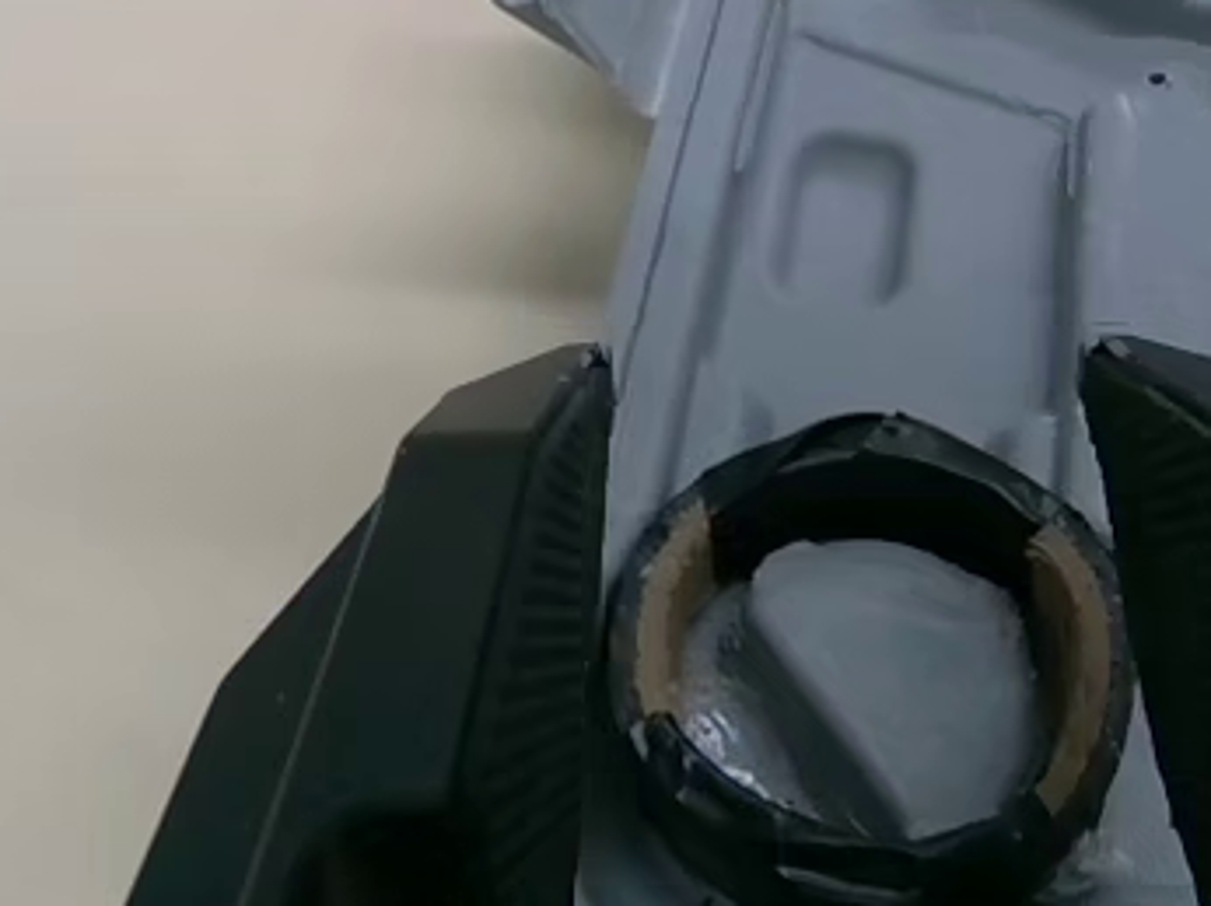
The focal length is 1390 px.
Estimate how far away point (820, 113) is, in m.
0.148
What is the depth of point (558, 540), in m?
0.077
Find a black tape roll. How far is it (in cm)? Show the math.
Position in the image: (862, 477)
Edge pixels: (644, 532), (1087, 827)
Size in pixels = sqrt((1087 - 644)^2 + (827 - 532)^2) = 532 px
Physical size: about 4.2 cm
Depth = focal length * physical size / size in pixels = 1390 * 4.2 / 532 = 11.0 cm
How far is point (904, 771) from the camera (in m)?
0.108
